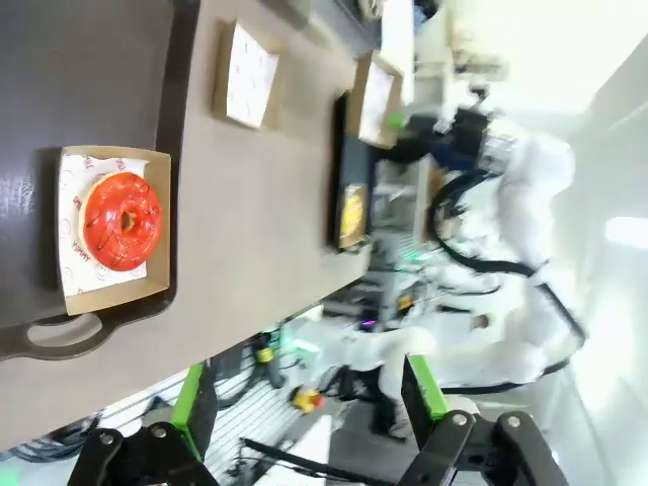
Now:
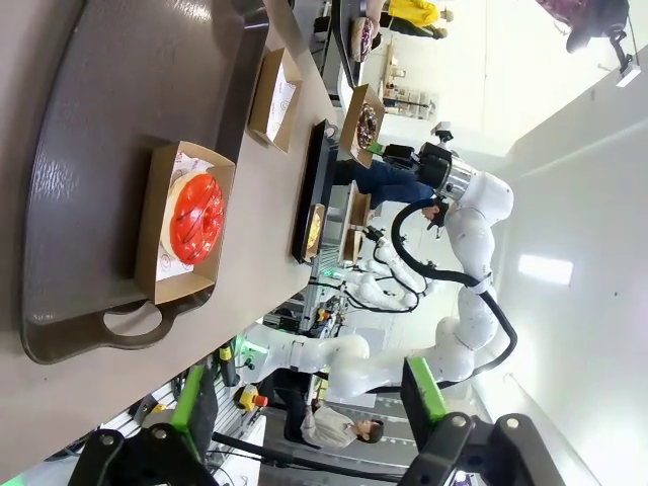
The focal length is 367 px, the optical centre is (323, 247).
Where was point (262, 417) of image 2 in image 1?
[324, 417]
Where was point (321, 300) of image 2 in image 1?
[401, 287]
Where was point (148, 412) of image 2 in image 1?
hidden
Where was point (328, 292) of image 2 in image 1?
[407, 278]
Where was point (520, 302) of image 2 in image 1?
[612, 274]
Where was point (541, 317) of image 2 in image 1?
[633, 289]
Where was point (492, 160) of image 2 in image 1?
[573, 119]
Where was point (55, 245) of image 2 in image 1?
out of view
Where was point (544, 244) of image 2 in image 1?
[631, 208]
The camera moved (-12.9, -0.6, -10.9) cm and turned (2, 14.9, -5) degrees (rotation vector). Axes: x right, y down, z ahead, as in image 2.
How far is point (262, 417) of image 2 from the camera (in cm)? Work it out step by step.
In image 1: (324, 417)
Lens distortion: too large to triangulate
Depth ≈ 127.9 cm
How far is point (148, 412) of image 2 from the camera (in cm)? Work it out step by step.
In image 1: hidden, so can't triangulate
Depth ≈ 58.2 cm
